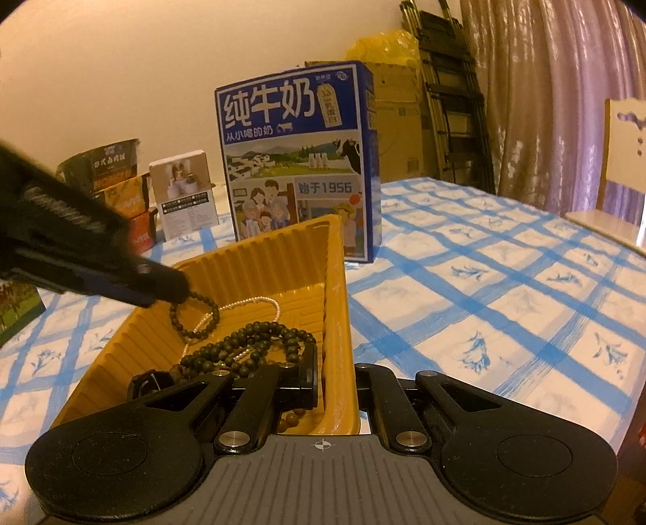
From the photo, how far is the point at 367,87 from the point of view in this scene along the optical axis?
329mm

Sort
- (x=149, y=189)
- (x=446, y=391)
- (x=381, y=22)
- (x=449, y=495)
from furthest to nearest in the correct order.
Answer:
1. (x=381, y=22)
2. (x=149, y=189)
3. (x=446, y=391)
4. (x=449, y=495)

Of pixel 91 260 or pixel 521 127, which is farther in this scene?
pixel 521 127

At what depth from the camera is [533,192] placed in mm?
1301

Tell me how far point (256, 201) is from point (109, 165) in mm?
357

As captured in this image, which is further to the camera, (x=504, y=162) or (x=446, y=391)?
(x=504, y=162)

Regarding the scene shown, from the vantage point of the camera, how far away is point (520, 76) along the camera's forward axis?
1.041 m

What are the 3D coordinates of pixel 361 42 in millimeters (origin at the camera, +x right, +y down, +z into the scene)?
(168, -1019, 995)

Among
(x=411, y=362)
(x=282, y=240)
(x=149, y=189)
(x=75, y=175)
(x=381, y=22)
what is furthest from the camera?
(x=381, y=22)

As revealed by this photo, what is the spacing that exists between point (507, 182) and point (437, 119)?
1.863 ft

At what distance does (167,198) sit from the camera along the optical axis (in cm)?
58.4

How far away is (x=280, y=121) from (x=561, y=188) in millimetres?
1427

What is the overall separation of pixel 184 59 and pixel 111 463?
4.408 ft

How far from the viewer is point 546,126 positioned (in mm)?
1066

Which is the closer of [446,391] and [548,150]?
[446,391]

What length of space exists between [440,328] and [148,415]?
10.59 inches

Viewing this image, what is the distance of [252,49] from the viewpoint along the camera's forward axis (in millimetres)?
971

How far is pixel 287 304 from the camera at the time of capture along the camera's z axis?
28.7 centimetres

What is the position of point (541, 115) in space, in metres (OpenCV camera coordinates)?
(1.113, -0.832, 1.060)

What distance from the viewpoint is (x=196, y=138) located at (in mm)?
1048

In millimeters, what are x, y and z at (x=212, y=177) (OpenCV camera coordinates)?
(-460, -426, 1154)

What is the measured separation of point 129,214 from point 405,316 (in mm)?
584

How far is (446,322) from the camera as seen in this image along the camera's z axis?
28.2cm
